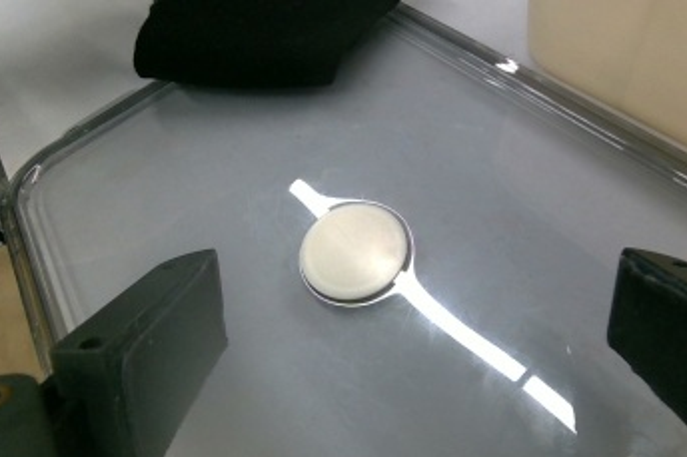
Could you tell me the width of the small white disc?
3.5 centimetres
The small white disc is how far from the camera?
14.2 centimetres
